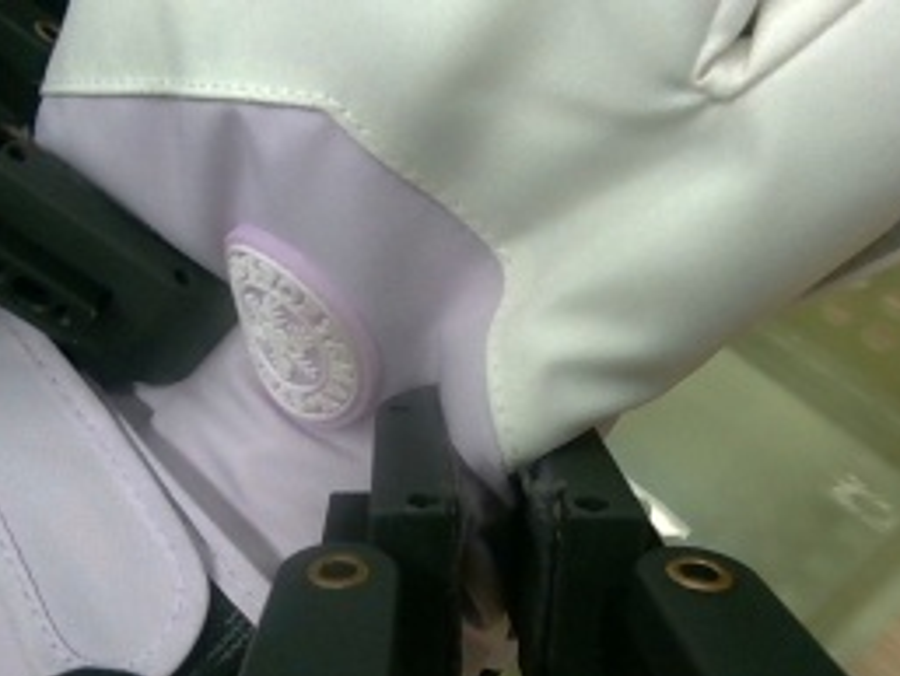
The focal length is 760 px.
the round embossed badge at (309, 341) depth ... 9.7 centimeters.
